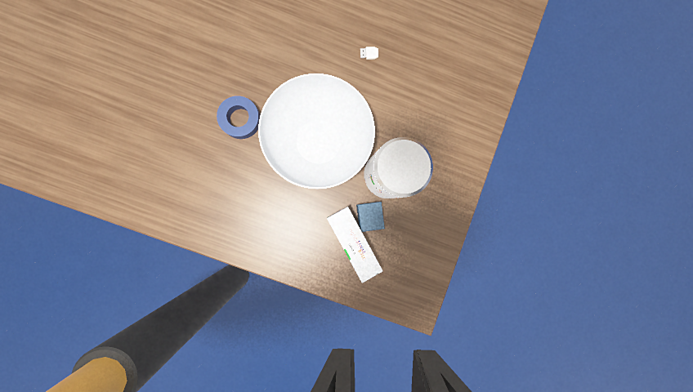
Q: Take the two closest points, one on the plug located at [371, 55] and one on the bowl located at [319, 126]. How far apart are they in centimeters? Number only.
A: 8.5
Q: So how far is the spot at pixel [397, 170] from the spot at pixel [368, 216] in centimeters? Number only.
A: 10.7
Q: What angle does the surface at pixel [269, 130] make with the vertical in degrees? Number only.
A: 22
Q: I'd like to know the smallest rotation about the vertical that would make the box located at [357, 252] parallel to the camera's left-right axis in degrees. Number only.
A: 61
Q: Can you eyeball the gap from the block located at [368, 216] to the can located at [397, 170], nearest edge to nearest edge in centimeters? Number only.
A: 0.7
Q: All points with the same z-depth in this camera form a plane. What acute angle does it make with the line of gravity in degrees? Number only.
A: 86
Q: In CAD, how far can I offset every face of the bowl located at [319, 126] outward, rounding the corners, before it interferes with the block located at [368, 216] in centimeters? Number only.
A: 4.7
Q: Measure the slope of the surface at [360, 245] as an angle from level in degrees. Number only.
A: 0
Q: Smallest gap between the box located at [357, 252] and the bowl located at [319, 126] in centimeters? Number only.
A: 3.9
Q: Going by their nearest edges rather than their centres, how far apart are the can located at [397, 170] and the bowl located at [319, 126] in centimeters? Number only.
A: 0.5
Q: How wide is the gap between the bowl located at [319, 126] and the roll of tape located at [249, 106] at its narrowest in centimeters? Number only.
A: 3.1
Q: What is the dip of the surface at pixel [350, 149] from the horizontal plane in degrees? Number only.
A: 46
